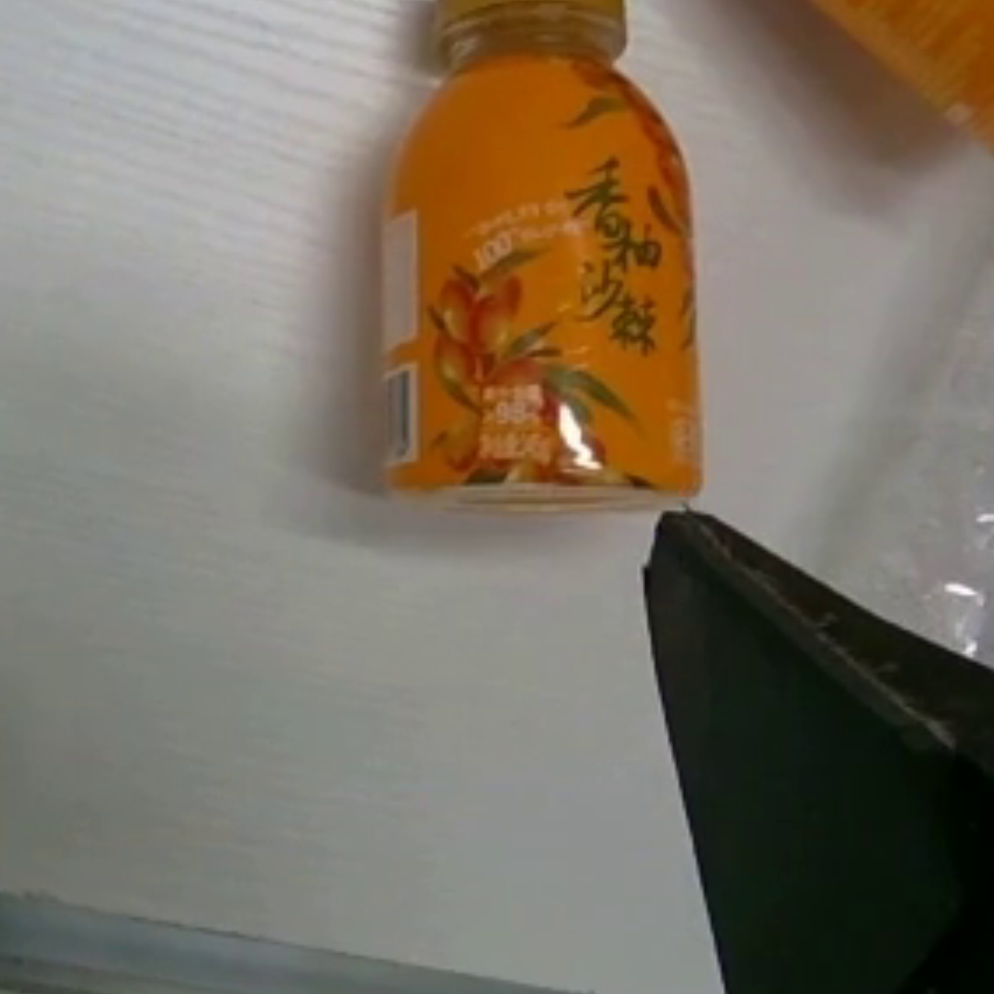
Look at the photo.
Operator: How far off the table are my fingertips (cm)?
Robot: 16.2 centimetres
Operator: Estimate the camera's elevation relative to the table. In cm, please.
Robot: 30.9 centimetres
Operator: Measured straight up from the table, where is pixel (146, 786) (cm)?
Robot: 0.0 centimetres
